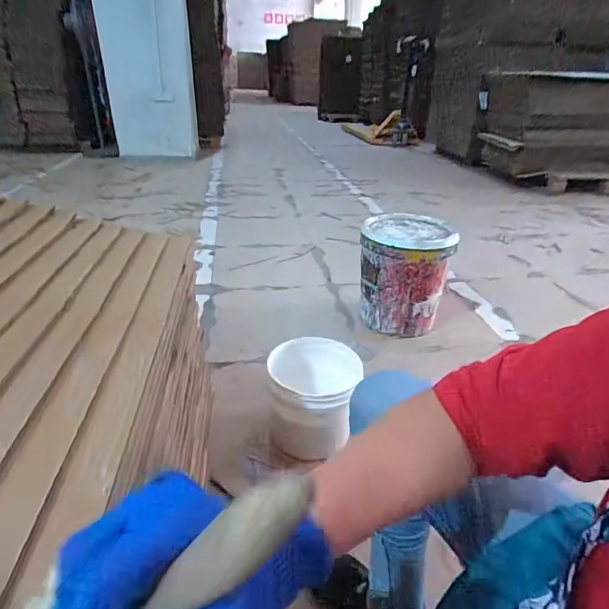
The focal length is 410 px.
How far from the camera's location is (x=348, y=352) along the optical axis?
0.946 meters

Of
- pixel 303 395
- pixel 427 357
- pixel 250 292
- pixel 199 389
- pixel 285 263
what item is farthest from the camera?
pixel 285 263

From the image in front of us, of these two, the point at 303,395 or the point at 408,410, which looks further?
the point at 303,395

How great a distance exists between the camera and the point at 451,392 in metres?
0.335

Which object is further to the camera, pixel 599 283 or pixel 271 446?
pixel 599 283

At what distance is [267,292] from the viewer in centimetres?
156.6

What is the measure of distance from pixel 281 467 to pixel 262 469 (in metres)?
0.044

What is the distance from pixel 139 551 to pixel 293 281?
1.469 meters

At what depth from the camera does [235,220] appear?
7.349 feet

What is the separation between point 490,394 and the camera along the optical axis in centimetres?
31.6

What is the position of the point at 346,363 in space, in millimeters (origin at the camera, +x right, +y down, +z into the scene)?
(93, 130, 904)

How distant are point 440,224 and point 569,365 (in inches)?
46.43

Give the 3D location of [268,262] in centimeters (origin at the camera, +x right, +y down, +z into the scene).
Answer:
(-15.2, -17.9, 175.0)

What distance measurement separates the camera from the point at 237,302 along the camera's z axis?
1.470m

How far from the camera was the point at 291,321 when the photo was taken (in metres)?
1.446

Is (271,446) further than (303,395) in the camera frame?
Yes

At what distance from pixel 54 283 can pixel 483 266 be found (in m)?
1.672

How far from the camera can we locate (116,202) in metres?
2.245

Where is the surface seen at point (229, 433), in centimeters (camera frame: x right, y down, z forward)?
(-16.8, 28.9, 92.1)

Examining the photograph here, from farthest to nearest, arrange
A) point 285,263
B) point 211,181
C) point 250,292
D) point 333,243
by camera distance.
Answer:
point 211,181 → point 333,243 → point 285,263 → point 250,292

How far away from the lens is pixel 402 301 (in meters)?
1.288

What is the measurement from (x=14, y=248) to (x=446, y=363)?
3.677ft

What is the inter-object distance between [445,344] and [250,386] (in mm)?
614
